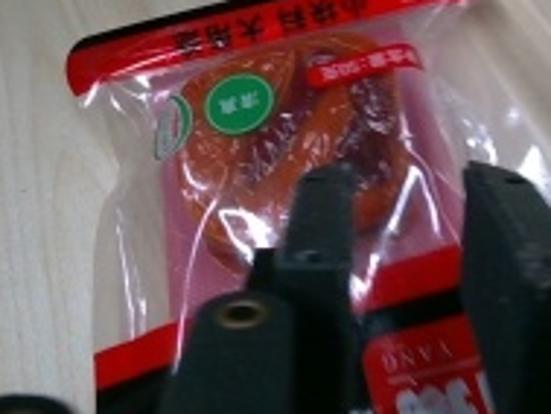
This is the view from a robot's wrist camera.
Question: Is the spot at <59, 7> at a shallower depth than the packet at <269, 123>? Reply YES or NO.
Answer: NO

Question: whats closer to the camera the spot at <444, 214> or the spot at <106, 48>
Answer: the spot at <444, 214>

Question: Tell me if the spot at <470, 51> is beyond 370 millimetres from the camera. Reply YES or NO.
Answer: NO

